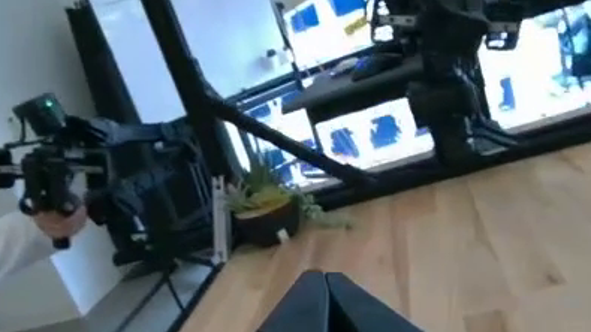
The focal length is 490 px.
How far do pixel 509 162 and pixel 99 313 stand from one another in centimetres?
230.5

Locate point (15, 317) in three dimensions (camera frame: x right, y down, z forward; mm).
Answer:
(-1496, 809, 2469)

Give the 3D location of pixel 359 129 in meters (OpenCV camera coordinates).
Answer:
(0.147, -0.082, 1.142)

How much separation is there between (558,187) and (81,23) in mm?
2757

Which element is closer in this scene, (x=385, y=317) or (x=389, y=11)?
(x=385, y=317)

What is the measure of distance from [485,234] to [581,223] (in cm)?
9.1

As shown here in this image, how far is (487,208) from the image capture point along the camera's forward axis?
1.958 ft

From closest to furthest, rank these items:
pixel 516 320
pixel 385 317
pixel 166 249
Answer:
pixel 385 317 < pixel 516 320 < pixel 166 249

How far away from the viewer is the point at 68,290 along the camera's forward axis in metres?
2.41

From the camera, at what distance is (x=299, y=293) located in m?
0.09

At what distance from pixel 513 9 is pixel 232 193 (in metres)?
0.44

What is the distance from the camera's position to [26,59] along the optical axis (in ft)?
8.26

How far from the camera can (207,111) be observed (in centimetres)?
78.1

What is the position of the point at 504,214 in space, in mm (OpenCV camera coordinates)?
(240, 57, 562)

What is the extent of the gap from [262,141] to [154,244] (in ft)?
0.98

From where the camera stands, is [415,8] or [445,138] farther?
[445,138]

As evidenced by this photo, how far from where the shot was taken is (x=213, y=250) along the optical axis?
2.589 ft

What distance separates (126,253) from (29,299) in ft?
6.36

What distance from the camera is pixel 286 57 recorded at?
3.47m

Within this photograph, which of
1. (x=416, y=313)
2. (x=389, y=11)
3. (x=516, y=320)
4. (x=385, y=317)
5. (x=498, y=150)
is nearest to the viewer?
(x=385, y=317)

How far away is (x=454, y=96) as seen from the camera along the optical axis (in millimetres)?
697

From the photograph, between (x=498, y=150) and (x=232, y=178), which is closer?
(x=498, y=150)

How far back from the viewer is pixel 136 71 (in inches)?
106.10
